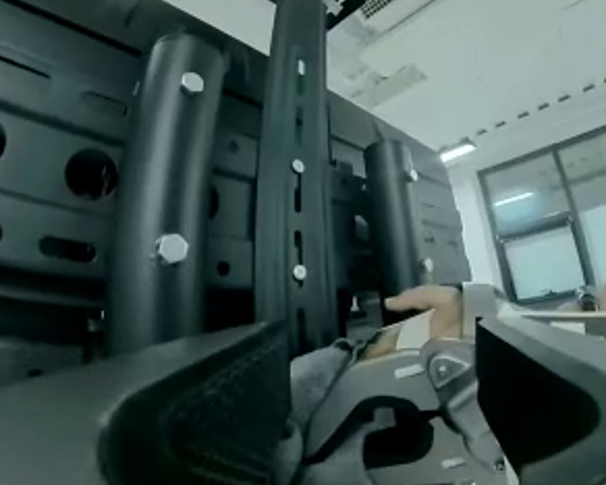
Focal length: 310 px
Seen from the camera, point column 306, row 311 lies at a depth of 247 mm.
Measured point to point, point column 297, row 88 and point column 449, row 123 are 3203 mm apart.
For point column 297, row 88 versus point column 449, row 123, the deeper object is point column 449, row 123.
